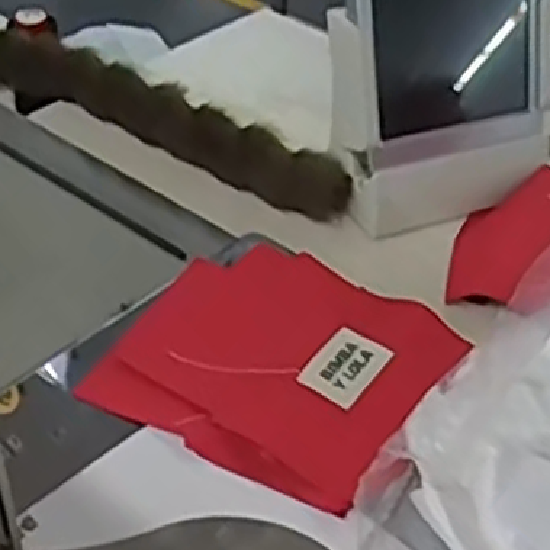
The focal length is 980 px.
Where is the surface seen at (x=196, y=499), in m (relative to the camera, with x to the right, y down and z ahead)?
(-0.039, 0.112, 0.481)

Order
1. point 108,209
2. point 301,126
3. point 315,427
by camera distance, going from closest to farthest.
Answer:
point 315,427, point 108,209, point 301,126

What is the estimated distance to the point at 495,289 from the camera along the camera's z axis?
61.3 cm

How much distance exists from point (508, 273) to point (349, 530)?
0.217 m

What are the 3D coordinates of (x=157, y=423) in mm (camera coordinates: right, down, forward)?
(-62, 78, 514)

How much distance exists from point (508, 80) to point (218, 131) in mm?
211

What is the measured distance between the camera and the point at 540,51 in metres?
0.691

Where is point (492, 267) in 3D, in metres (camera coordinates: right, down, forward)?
(0.137, -0.004, 0.620)

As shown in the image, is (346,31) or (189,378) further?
(346,31)

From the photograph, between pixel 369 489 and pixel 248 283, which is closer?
pixel 369 489

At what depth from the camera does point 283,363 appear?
54.4 centimetres

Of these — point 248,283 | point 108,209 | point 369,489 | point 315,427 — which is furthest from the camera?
point 108,209

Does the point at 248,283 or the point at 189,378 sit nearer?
the point at 189,378

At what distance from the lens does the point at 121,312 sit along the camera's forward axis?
1.962 ft

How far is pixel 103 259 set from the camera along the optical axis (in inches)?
25.04

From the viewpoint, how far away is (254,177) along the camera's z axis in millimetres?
702

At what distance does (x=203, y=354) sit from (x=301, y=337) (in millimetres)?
57

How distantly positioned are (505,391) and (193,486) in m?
0.164

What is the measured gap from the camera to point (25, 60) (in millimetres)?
820

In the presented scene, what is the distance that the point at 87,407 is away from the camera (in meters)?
0.520

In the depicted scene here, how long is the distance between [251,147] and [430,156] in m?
0.128

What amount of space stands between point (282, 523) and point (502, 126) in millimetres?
359

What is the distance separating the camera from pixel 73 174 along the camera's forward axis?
2.320ft
